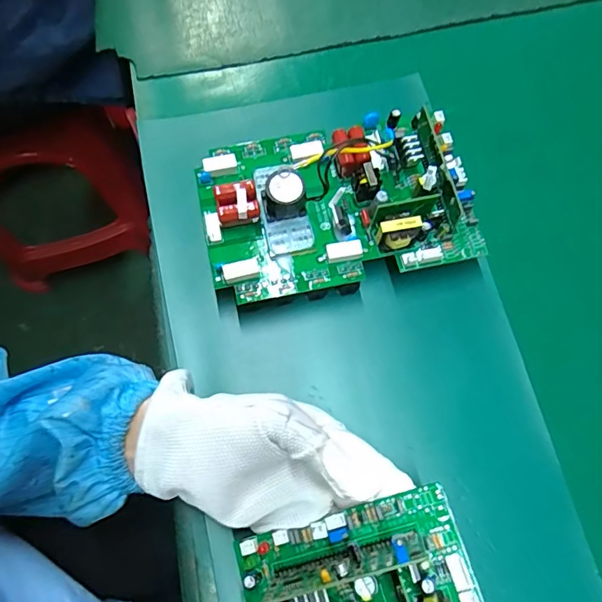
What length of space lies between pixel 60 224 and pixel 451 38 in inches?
42.26

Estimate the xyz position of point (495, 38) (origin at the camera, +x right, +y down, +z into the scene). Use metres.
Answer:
(0.168, -0.226, 0.427)

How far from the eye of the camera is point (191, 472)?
0.265 metres

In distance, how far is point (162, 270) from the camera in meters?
0.354

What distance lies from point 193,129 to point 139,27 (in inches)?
4.81

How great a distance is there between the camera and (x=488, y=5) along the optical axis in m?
0.438

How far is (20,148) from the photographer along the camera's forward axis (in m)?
0.760

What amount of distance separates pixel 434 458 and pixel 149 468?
17.2 centimetres

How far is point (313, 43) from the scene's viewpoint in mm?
419

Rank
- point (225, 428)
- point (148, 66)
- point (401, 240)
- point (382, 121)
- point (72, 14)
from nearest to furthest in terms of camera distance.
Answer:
point (225, 428), point (401, 240), point (382, 121), point (148, 66), point (72, 14)

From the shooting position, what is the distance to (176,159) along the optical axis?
384 mm

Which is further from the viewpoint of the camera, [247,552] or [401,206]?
[401,206]

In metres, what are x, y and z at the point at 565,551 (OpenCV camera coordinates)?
(0.155, 0.146, 0.290)

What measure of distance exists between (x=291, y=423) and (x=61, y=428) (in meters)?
0.122

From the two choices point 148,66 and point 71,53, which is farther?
point 71,53

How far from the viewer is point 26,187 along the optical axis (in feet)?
3.839

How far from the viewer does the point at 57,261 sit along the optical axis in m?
0.993

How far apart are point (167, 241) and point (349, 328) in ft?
0.481

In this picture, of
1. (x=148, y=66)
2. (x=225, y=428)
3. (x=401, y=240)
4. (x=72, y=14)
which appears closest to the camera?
(x=225, y=428)

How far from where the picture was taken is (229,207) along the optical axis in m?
0.312

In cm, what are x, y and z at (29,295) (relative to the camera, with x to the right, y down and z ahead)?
(-59.7, -1.2, 108.9)

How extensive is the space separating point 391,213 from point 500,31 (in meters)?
0.241

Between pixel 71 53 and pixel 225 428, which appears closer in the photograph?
pixel 225 428
